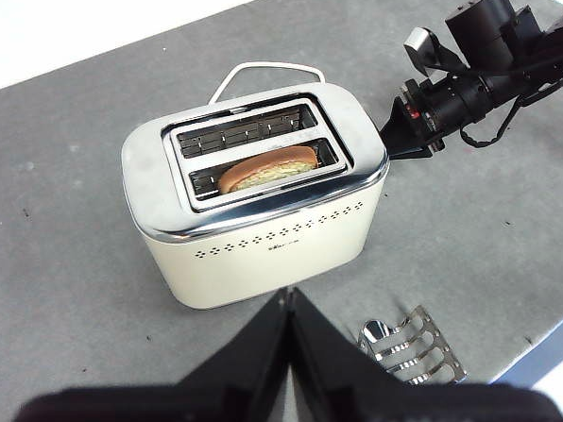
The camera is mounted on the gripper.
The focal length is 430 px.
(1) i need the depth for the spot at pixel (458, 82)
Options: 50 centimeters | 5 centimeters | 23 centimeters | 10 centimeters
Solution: 50 centimeters
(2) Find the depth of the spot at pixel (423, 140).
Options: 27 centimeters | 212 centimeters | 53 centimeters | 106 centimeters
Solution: 53 centimeters
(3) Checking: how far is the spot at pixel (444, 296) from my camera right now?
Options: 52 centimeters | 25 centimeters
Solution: 52 centimeters
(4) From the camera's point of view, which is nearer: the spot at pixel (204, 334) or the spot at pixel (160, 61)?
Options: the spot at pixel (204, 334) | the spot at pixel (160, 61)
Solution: the spot at pixel (204, 334)
